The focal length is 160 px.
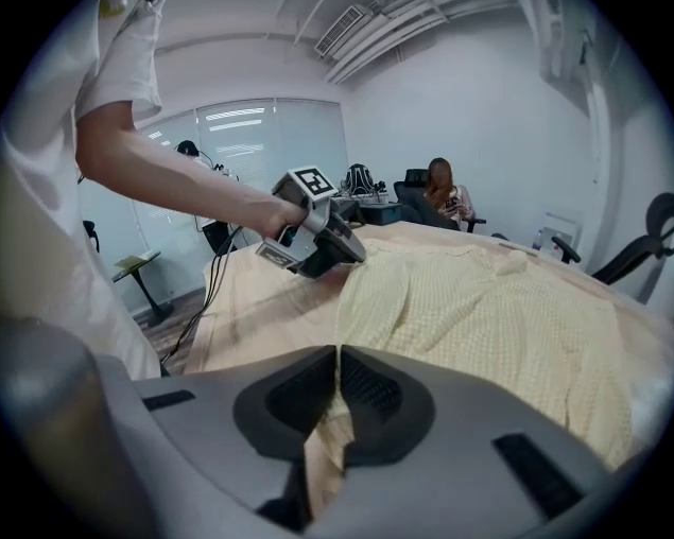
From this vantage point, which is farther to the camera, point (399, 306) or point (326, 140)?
point (326, 140)

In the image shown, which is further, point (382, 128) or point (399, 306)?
point (382, 128)

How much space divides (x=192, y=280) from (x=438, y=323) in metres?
2.666

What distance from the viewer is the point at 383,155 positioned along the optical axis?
189.2cm

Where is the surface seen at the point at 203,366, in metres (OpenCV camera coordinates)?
(-0.162, 0.119, 0.143)

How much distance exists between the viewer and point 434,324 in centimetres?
16.8

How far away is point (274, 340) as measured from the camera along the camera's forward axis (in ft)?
0.596

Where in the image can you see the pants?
[497, 307]

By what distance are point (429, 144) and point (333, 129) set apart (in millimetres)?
1559

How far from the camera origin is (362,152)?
213.7 cm

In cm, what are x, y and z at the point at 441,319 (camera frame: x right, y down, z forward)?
(12.7, 6.2, 17.1)

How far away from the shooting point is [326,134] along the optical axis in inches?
81.23

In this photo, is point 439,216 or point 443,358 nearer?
point 443,358

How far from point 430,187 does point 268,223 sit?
59.03 inches

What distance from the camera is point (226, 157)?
1.596 m

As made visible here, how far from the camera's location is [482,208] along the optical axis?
1.213 metres

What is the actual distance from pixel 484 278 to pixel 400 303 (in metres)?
0.174

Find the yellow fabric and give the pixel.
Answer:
(364, 315)

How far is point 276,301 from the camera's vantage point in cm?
25.1
